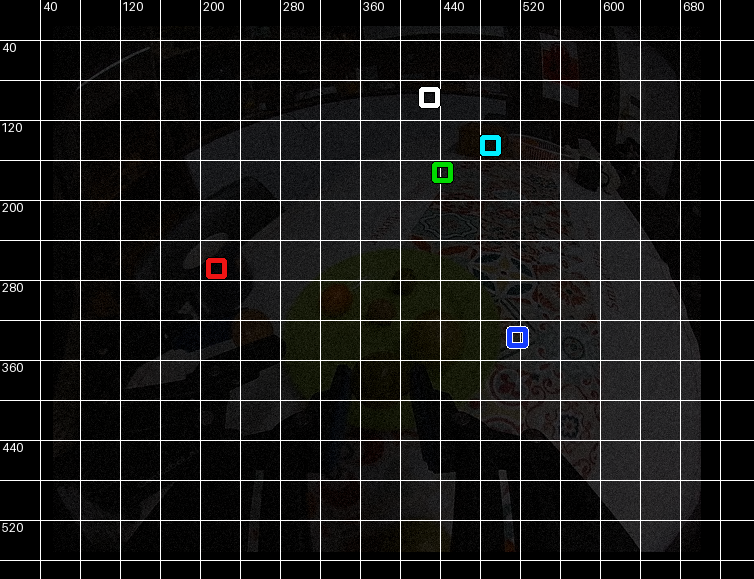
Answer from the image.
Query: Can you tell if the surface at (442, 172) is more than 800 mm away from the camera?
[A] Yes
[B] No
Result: B
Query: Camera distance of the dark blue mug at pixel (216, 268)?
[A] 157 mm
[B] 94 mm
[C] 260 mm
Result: C
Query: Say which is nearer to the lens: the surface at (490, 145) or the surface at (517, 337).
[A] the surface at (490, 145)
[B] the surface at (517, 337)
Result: B
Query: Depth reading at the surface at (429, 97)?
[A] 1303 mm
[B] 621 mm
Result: A
